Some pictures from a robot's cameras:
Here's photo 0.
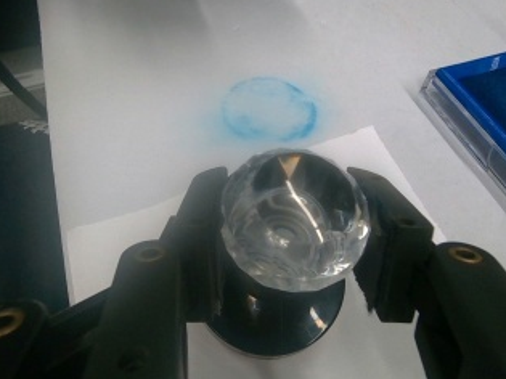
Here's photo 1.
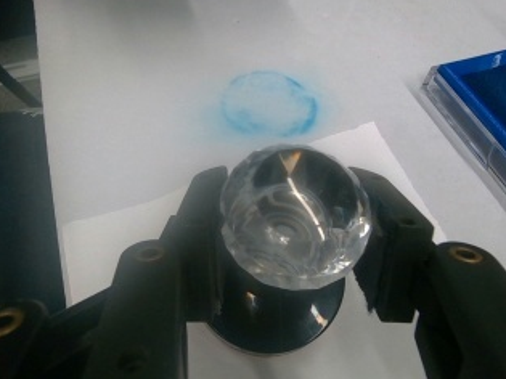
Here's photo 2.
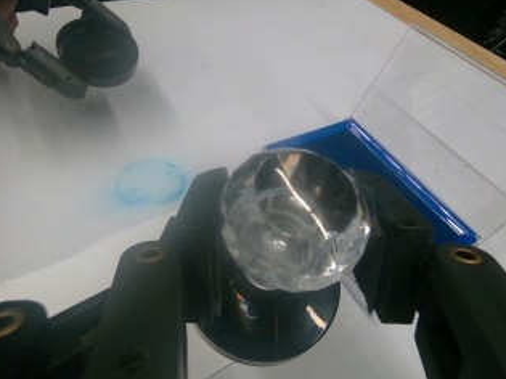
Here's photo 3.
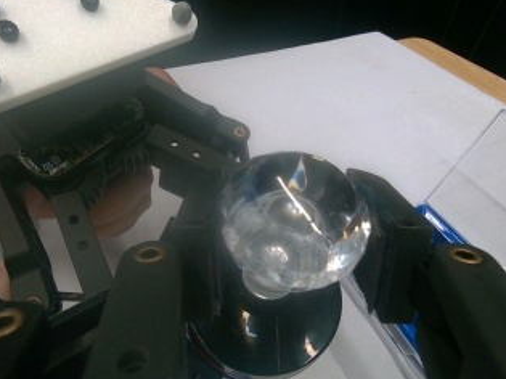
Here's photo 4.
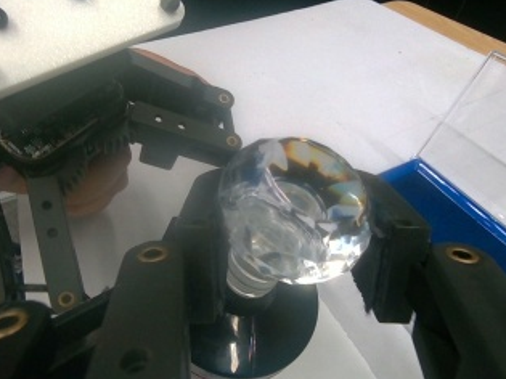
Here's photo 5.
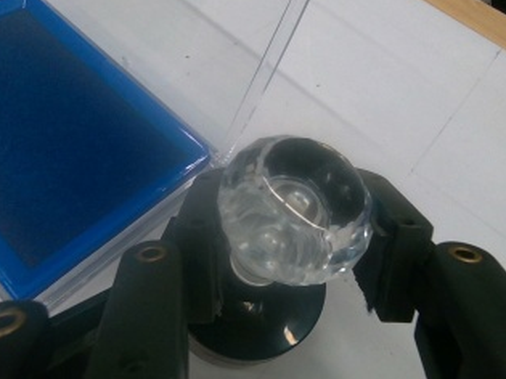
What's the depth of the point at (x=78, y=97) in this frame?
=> 0.148 metres.
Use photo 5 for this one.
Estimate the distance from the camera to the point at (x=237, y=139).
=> 0.168 metres.
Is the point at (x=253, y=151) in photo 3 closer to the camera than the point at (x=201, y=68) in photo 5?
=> No.
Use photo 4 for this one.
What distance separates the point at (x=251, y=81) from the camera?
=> 0.363 metres.
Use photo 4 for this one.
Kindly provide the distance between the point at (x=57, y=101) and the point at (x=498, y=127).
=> 0.325 metres.
